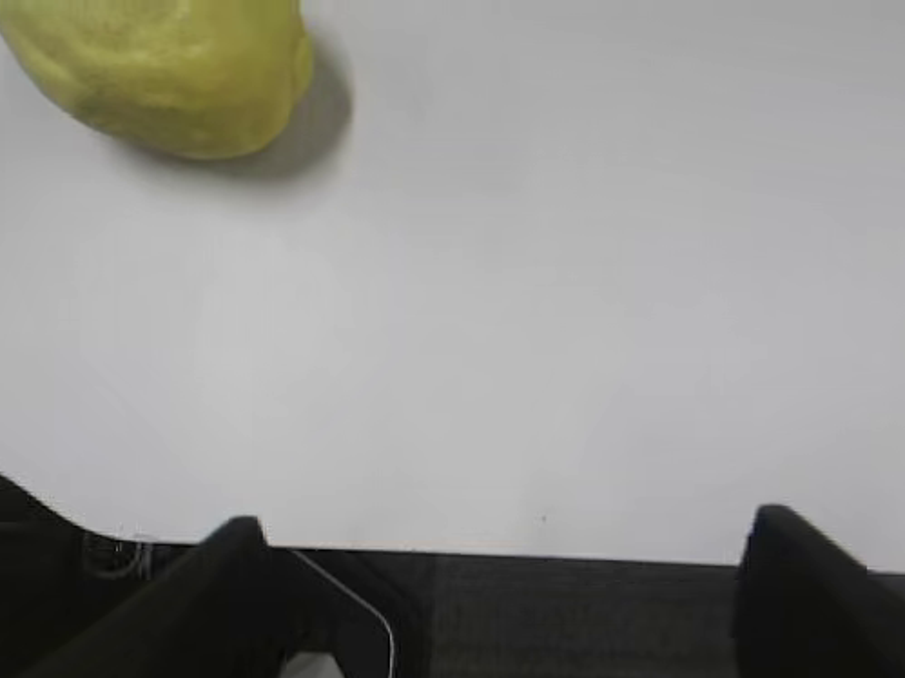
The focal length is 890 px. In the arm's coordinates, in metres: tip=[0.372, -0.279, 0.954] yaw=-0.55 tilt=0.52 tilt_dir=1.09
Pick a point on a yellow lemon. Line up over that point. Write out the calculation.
Yellow lemon: pixel (162, 69)
Where the gripper would land: (524, 524)
Error right in the picture: about -0.102 m
Error up in the picture: about 0.131 m
Picture right, in the arm's axes = (cos(yaw), sin(yaw)) = (cos(-0.55), sin(-0.55)) = (0.853, -0.523)
Picture up, in the arm's axes = (-sin(yaw), cos(yaw)) = (0.523, 0.853)
Move = error right * picture right + error up * picture up = -0.102 * (0.853, -0.523) + 0.131 * (0.523, 0.853) = (-0.018, 0.165) m
New position = tip + move = (0.372, -0.279) + (-0.018, 0.165) = (0.354, -0.114) m
Length of the move = sqrt((-0.018)^2 + 0.165^2) = 0.166 m
Lined up before moving (within 0.02 m)? 0.166 >= 0.02, so no
